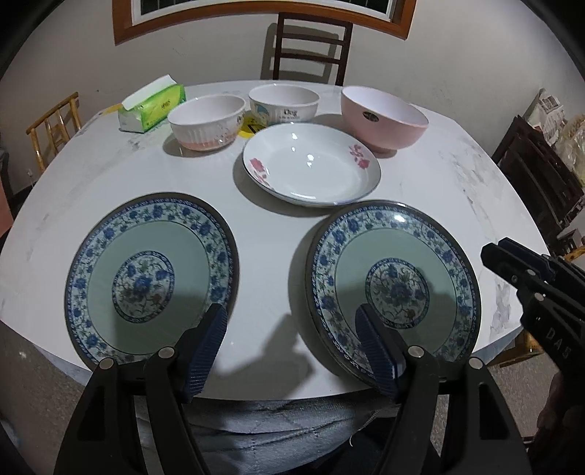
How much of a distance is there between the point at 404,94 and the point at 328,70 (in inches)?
19.93

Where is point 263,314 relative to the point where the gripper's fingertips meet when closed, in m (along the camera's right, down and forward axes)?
(-0.023, 0.021, 0.050)

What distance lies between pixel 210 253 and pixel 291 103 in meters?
0.316

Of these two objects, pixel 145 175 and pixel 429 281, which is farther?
pixel 145 175

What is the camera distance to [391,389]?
0.203 ft

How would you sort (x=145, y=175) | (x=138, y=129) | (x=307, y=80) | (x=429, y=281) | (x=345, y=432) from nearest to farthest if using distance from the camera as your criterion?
(x=345, y=432), (x=429, y=281), (x=145, y=175), (x=138, y=129), (x=307, y=80)

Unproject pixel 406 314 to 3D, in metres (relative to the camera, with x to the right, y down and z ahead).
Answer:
(0.107, 0.062, 0.183)

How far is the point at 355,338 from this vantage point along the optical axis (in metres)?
0.166

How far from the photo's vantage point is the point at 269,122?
300 mm

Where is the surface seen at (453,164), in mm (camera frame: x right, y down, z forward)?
(346, -178, 365)

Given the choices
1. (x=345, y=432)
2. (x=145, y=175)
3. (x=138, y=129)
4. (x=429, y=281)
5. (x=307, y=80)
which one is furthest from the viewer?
(x=307, y=80)

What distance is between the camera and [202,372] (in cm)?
7.7

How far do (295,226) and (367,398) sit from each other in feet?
0.607

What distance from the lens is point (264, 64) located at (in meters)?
0.856

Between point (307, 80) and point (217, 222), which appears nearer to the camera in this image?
point (217, 222)

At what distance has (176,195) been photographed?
214 mm

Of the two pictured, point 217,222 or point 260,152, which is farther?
point 260,152

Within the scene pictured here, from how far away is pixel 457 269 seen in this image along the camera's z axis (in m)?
0.204

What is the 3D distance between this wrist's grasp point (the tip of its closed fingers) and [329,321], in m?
0.052

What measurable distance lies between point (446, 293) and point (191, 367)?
9.35 inches

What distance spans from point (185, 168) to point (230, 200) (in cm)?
9.8

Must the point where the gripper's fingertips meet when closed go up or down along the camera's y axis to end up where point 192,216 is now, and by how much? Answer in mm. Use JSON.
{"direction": "up", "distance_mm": 66}

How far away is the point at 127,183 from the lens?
0.252 m

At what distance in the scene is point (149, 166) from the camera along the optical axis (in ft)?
0.896

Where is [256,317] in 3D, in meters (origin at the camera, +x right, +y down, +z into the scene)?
(-0.029, 0.057, 0.179)

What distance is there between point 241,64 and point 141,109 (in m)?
0.858

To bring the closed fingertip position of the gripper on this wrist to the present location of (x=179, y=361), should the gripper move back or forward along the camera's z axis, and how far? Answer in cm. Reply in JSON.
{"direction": "back", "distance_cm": 5.8}
